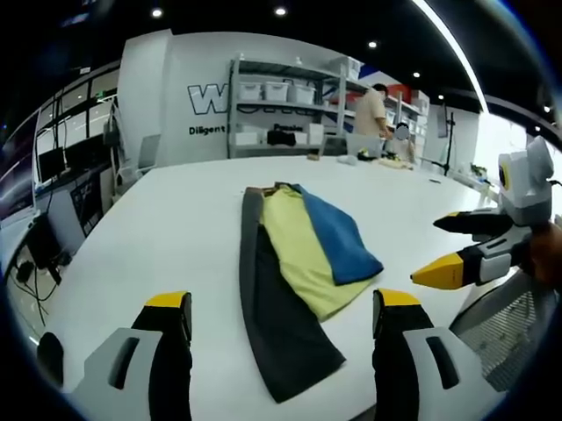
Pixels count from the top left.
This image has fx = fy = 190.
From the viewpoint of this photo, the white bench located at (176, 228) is 365 mm away.
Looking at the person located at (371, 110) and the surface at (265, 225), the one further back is the person located at (371, 110).
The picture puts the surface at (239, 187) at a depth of 618 mm.
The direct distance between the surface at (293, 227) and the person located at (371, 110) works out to 1867 mm.
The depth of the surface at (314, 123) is 2866 mm.
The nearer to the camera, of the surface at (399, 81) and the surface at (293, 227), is the surface at (293, 227).
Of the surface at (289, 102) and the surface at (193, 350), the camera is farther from the surface at (289, 102).
